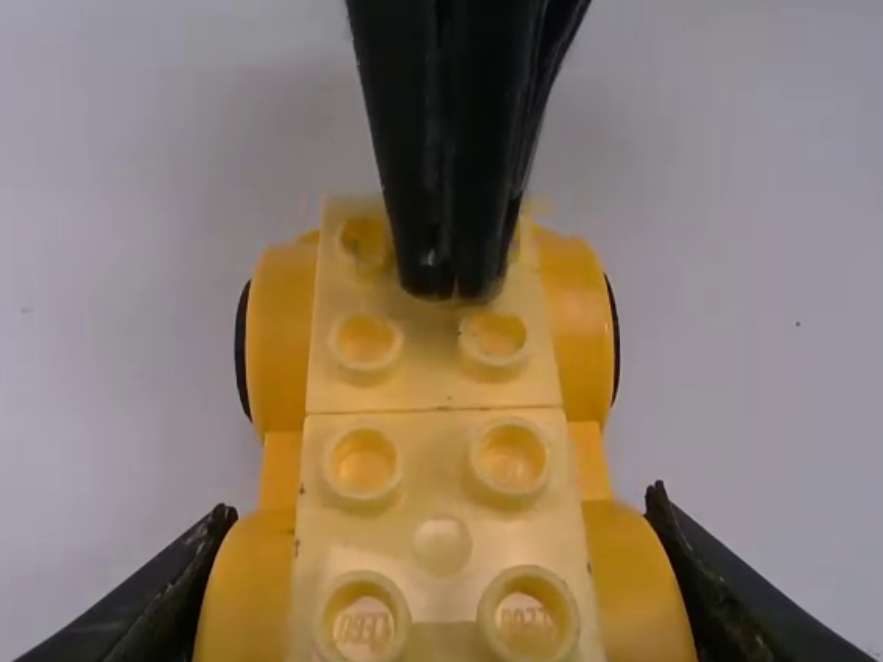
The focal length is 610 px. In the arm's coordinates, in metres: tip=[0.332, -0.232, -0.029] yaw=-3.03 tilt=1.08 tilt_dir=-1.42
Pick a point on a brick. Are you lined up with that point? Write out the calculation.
Brick: pixel (430, 373)
Spot straight below the gripper: (424, 541)
Gap right in the picture ≈ 0.003 m
Gap up in the picture ≈ 0.013 m
Picture right, in the arm's axes = (cos(yaw), sin(yaw)) = (cos(-3.03), sin(-3.03)) = (-0.994, -0.111)
Picture up, in the arm's axes = (-sin(yaw), cos(yaw)) = (0.111, -0.994)
Move = gap right × picture right + gap up × picture up = 0.003 × (-0.994, -0.111) + 0.013 × (0.111, -0.994) = (-0.002, -0.013) m
Goal = tip + move = (0.332, -0.232) + (-0.002, -0.013) = (0.330, -0.245) m
Length of the move = √((-0.002)² + (-0.013)²) = 0.013 m
Lined up (within 0.02 m)? 0.013 < 0.02, so yes
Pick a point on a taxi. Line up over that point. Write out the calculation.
Taxi: pixel (281, 332)
Spot straight below the gripper: (424, 541)
Gap right in the picture ≈ -0.019 m
Gap up in the picture ≈ 0.024 m
Picture right, in the arm's axes = (cos(yaw), sin(yaw)) = (cos(-3.03), sin(-3.03)) = (-0.994, -0.111)
Picture up, in the arm's axes = (-sin(yaw), cos(yaw)) = (0.111, -0.994)
Move = gap right × picture right + gap up × picture up = -0.019 × (-0.994, -0.111) + 0.024 × (0.111, -0.994) = (0.022, -0.022) m
Goal = tip + move = (0.332, -0.232) + (0.022, -0.022) = (0.354, -0.254) m
Length of the move = √(0.022² + (-0.022)²) = 0.031 m
Lined up already (within 0.02 m)? 0.031 ≥ 0.02, so no
